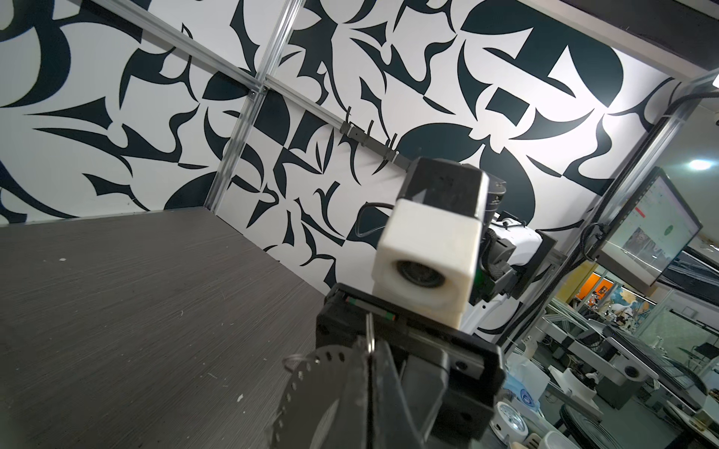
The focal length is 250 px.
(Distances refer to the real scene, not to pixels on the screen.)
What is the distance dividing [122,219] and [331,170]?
20.84 inches

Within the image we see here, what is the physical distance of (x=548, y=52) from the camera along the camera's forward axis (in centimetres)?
65.0

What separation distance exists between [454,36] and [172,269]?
88.9cm

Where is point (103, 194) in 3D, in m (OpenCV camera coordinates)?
(-0.616, -0.044, 0.582)

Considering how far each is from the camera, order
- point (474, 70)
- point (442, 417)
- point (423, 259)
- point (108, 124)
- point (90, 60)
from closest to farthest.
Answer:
point (423, 259)
point (442, 417)
point (90, 60)
point (108, 124)
point (474, 70)

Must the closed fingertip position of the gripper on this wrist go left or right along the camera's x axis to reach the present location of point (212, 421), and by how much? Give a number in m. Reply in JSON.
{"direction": "left", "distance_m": 0.222}

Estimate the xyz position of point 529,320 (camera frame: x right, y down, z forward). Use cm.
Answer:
(43.5, 26.8, 68.0)

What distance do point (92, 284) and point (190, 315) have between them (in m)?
0.158

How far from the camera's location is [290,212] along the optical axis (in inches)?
33.27

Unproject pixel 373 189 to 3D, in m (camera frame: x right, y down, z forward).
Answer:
(0.015, -0.072, 0.778)

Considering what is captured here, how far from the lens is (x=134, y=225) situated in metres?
0.600

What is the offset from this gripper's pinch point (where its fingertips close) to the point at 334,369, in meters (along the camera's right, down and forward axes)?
(-0.015, 0.015, 0.020)

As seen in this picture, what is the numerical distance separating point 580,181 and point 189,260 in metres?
1.002

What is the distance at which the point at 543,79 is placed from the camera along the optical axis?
2.156ft

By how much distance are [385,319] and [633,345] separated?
63.9 centimetres

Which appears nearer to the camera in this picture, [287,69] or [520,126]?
[520,126]

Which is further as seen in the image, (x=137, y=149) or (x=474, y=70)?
(x=474, y=70)

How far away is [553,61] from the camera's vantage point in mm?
650

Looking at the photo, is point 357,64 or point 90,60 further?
point 357,64

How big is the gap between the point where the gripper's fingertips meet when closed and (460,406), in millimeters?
71

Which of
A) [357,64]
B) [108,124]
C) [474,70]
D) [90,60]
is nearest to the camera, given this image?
[90,60]

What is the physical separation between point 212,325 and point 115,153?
43.4 centimetres

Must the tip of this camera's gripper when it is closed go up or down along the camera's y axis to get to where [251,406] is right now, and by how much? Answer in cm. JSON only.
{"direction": "down", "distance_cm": 23.5}

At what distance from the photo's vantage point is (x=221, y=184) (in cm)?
86.4

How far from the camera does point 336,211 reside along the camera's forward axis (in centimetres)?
81.1

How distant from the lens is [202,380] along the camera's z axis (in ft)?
1.289

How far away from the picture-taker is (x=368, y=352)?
0.291 ft
